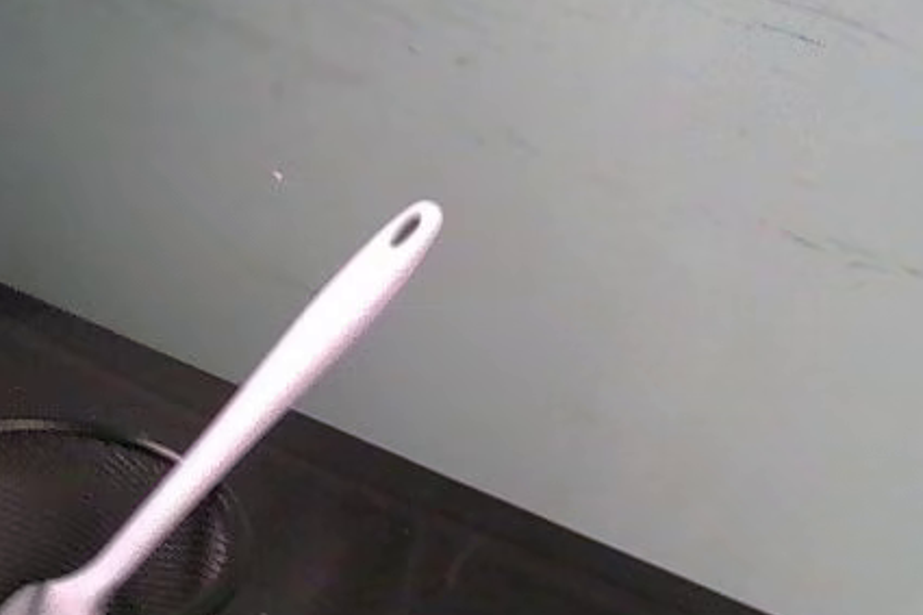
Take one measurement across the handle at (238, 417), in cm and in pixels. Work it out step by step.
Physical span ~ 13.3 cm
Opposite edges: (90, 572), (439, 208)
Span in the image = sqrt((439 - 90)**2 + (572 - 208)**2) = 504 px
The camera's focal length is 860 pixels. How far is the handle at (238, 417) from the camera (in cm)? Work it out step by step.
Depth = focal length * physical span / span in the image = 860 * 13.3 / 504 = 22.7 cm
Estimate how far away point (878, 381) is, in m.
0.675
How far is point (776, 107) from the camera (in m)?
0.625
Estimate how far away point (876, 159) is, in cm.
61.9
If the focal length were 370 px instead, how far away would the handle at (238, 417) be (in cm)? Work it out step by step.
Depth = focal length * physical span / span in the image = 370 * 13.3 / 504 = 9.8 cm
